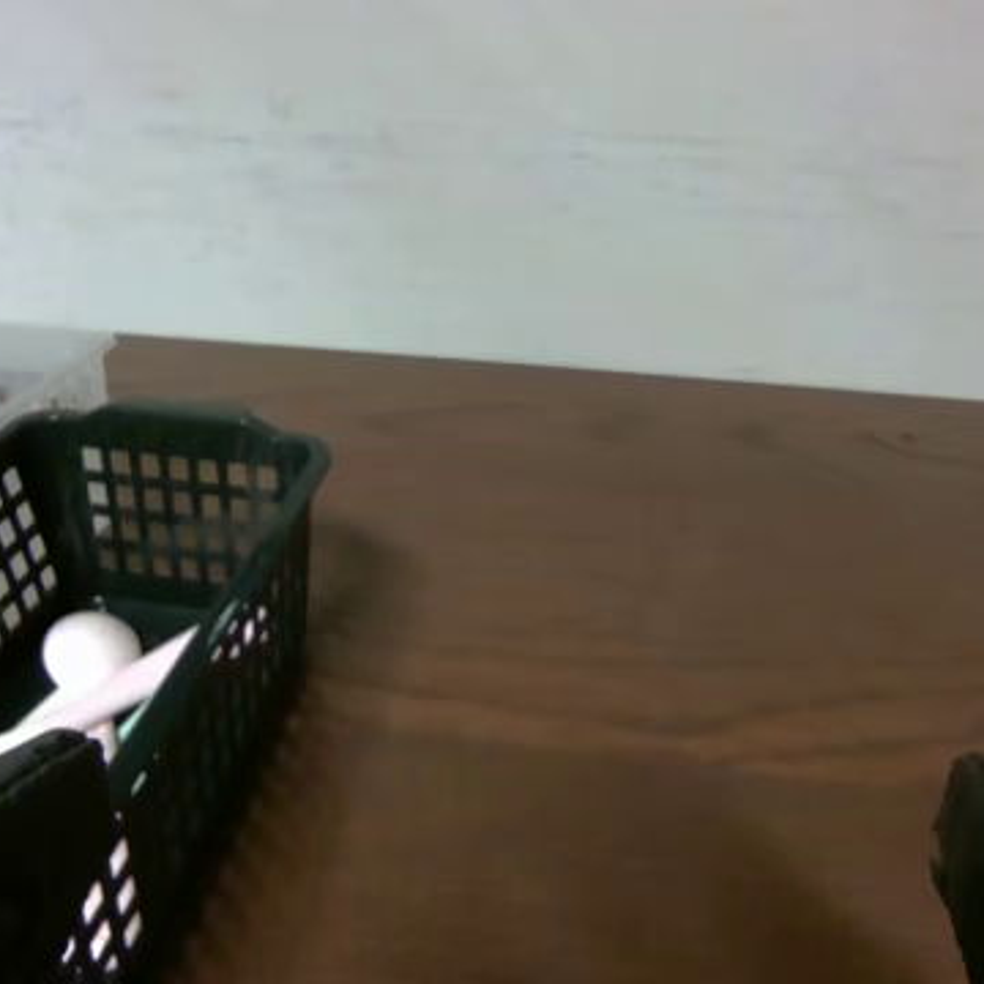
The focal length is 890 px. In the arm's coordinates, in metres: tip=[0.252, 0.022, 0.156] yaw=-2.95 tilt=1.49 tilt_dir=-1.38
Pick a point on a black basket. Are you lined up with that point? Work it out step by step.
Black basket: pixel (211, 681)
Spot straight below the gripper: below the image
Offset right in the image ≈ -0.092 m
Offset up in the image ≈ 0.134 m
Image right, in the arm's axes = (cos(yaw), sin(yaw)) = (cos(-2.95), sin(-2.95)) = (-0.982, -0.190)
Image up, in the arm's axes = (-sin(yaw), cos(yaw)) = (0.190, -0.982)
Move = offset right × image right + offset up × image up = -0.092 × (-0.982, -0.190) + 0.134 × (0.190, -0.982) = (0.116, -0.114) m
Target = tip + move = (0.252, 0.022) + (0.116, -0.114) = (0.368, -0.092) m
Length of the move = √(0.116² + (-0.114)²) = 0.163 m
Lined up (within 0.02 m)? 0.163 ≥ 0.02, so no
